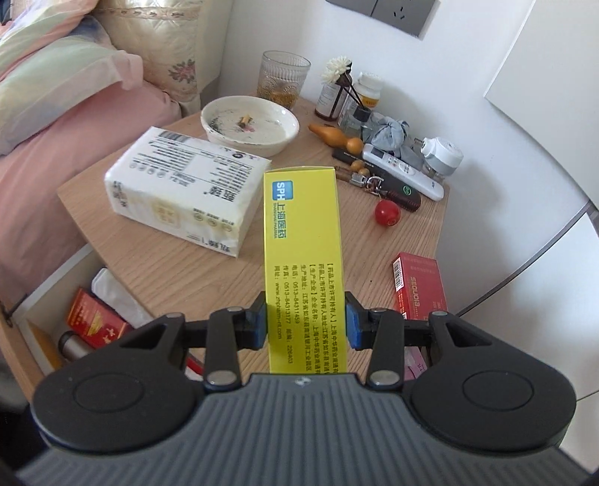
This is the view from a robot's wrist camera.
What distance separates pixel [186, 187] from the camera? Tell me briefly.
The camera is separated from pixel [186, 187] by 205 mm.
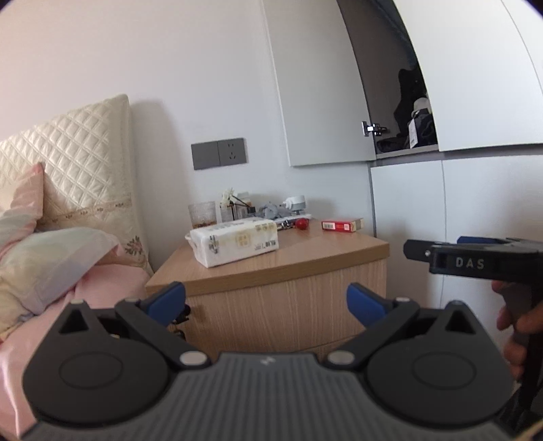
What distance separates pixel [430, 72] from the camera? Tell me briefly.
The camera is separated from pixel [430, 72] by 490 mm.
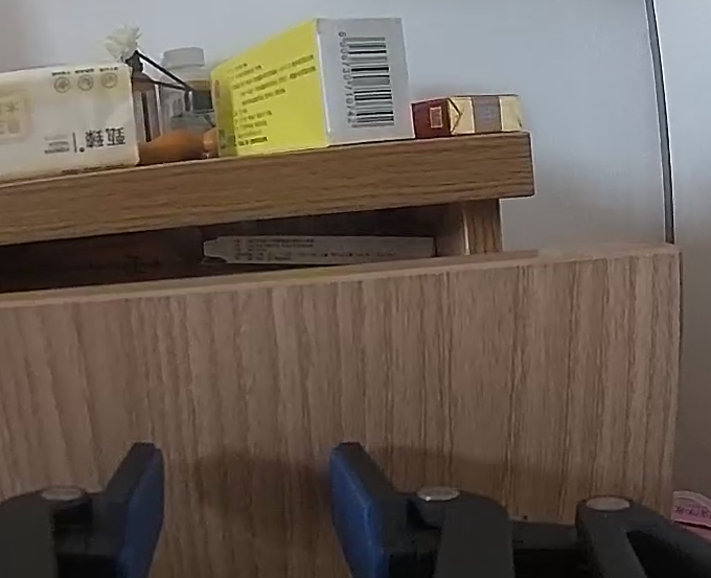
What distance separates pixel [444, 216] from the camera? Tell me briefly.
The camera is separated from pixel [444, 216] by 345 mm.
